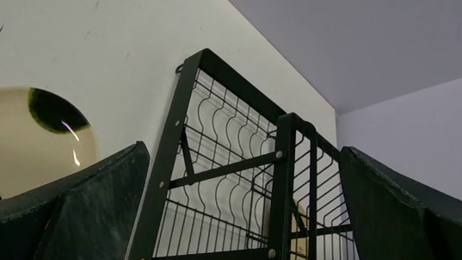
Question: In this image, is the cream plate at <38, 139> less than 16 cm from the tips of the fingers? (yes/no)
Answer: no

